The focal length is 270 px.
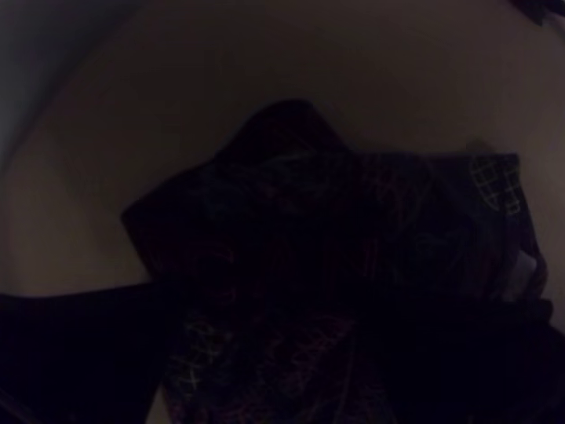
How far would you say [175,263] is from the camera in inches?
5.07

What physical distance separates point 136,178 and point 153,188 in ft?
0.065

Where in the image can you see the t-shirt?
(290, 213)

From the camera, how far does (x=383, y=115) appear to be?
0.164 meters

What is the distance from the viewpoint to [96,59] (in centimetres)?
21.9

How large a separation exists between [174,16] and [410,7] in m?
0.233

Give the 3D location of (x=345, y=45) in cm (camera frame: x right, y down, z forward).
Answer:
(5.0, -12.8, 17.7)

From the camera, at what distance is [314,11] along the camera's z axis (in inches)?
7.38

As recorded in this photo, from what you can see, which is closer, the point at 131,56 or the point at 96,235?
the point at 96,235

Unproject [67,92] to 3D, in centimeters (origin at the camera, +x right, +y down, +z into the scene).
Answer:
(-24.8, -14.2, 21.7)

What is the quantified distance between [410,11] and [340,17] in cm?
7.3

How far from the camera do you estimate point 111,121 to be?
0.637 feet

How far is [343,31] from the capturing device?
180 mm

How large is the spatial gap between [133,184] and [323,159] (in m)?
0.138

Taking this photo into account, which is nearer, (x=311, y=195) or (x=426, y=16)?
(x=311, y=195)

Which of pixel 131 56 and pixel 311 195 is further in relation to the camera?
pixel 131 56

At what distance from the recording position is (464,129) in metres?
0.155

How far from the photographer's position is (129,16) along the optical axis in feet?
0.745
